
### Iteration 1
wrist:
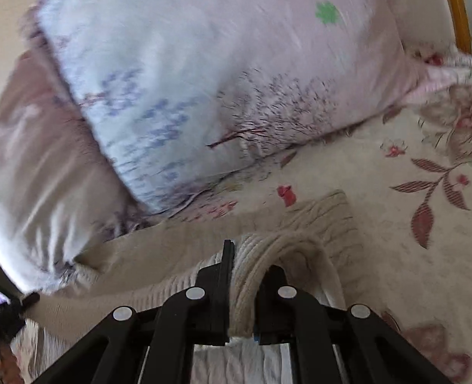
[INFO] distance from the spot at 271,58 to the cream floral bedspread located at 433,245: 19.7 cm

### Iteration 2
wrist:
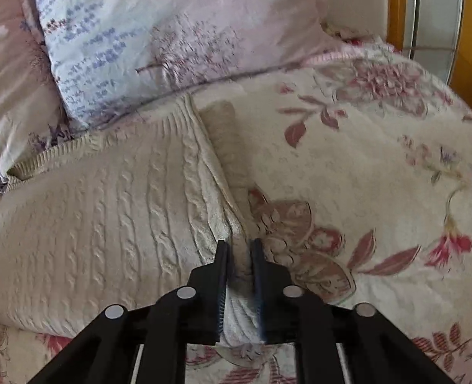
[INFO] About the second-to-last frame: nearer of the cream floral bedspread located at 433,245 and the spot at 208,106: The cream floral bedspread located at 433,245

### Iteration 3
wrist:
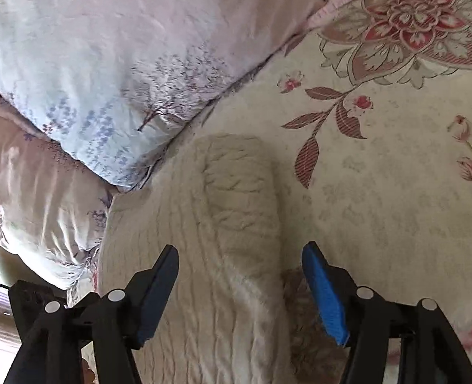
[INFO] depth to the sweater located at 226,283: 12.1 cm
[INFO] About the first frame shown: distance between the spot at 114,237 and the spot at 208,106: 22.5 cm
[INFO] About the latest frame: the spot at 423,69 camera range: 10.9 cm
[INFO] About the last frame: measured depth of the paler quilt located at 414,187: 10.3 cm
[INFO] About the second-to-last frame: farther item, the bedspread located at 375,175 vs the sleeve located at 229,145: The sleeve
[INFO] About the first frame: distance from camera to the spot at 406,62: 20.1 cm
